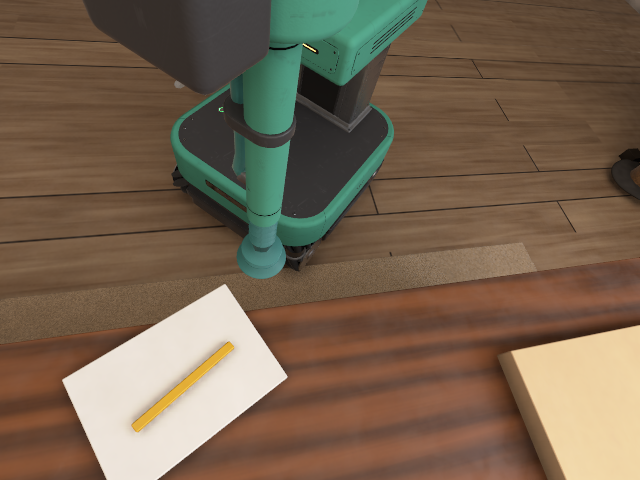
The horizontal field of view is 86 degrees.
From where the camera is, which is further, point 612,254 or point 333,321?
point 612,254

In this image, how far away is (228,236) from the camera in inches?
41.63

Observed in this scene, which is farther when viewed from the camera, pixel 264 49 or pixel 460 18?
pixel 460 18

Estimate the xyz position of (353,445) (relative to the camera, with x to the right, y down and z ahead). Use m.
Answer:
(0.043, 0.265, 0.439)

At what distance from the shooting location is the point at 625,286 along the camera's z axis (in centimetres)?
64.3

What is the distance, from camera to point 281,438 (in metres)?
0.429

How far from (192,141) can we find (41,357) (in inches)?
23.85

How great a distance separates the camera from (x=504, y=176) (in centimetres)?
140.4

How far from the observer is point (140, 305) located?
90.3 cm

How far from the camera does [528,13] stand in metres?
2.162

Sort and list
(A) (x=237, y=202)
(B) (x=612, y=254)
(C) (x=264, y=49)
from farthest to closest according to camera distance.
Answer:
(B) (x=612, y=254) > (A) (x=237, y=202) > (C) (x=264, y=49)

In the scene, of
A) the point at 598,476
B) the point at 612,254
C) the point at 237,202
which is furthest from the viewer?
the point at 612,254

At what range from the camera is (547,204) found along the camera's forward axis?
1.370m

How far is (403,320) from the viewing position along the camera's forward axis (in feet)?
1.748

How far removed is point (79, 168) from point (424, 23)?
1.834 m

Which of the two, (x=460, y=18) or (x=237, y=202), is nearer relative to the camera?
(x=237, y=202)

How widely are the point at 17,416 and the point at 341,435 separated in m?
0.384

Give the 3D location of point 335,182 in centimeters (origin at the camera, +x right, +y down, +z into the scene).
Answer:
(4.1, -15.1, 89.7)

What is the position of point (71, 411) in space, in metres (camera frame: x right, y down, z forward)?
(-0.295, 0.204, 0.405)

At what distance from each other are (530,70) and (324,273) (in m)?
1.710

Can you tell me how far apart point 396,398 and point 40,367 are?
459 mm

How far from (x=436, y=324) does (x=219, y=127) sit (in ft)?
2.413

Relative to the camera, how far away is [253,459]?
1.356 feet
